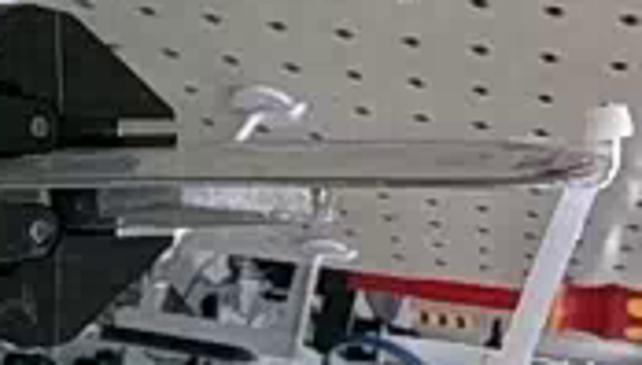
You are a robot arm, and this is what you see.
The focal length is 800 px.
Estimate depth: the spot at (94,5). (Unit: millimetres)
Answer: 375 millimetres.
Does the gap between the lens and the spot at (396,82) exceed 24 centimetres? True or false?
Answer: True.
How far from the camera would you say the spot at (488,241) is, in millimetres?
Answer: 489 millimetres.
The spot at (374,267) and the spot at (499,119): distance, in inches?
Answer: 8.7 inches.
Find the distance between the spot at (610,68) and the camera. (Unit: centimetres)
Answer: 31.4 centimetres.
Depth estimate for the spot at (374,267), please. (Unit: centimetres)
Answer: 56.8 centimetres.
